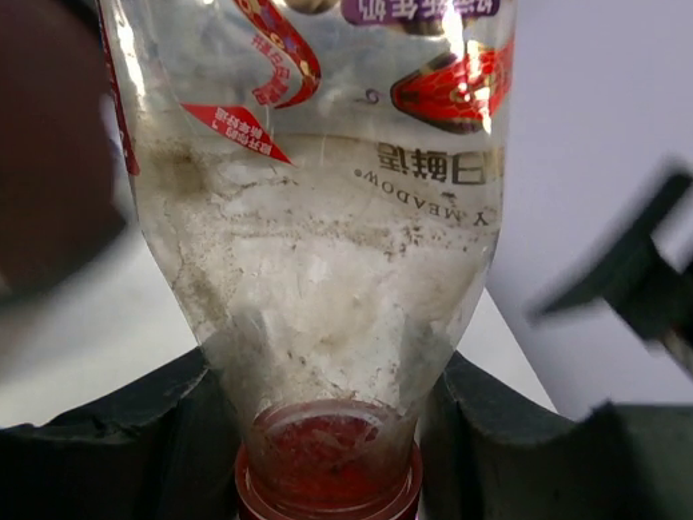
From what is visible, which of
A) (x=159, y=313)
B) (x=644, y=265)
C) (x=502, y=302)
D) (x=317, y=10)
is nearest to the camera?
(x=317, y=10)

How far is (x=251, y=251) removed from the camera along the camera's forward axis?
0.073 metres

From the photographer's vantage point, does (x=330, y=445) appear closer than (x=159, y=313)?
Yes

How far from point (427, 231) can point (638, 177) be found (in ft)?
2.442

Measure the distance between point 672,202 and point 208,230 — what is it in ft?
0.977

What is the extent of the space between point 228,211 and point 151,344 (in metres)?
0.412

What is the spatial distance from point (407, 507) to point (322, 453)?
22mm

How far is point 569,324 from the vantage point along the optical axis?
0.802 meters

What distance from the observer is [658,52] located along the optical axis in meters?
0.652

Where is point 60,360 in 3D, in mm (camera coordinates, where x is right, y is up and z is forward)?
(-217, -76, 398)

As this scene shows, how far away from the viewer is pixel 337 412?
3.10 inches

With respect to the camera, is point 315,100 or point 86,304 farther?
point 86,304

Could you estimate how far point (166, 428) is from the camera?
7.5 centimetres

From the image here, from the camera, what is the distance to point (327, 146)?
0.223 feet

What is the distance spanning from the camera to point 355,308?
0.075 meters

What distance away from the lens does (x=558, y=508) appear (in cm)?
4.6

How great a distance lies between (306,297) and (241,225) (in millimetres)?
13

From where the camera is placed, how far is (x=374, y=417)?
0.080 meters

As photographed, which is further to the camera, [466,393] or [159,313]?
[159,313]

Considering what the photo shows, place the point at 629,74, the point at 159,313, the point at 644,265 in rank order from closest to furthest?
the point at 644,265
the point at 159,313
the point at 629,74

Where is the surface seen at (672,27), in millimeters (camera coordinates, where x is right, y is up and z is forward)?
(402, 287, 637)

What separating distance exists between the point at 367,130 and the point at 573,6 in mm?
771

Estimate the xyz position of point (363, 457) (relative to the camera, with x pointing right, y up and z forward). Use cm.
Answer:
(0.3, -3.1, 8.1)
